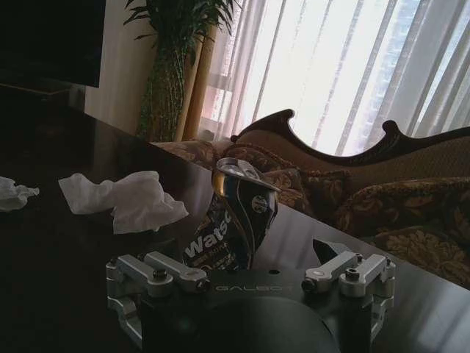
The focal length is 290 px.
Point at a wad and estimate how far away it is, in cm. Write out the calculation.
Pixel: (125, 201)
Edges: (122, 178), (125, 233)
Apparent size = √((125 - 122)² + (233 - 178)²) = 55 px
Physical size ≈ 5.3 cm
Depth = focal length · physical size / apparent size = 290 · 5.3 / 55 = 27.9 cm
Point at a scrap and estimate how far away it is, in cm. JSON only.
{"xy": [15, 194], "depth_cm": 25.6}
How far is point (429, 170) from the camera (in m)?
1.246
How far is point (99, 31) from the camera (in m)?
2.035
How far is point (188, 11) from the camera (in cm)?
178.7
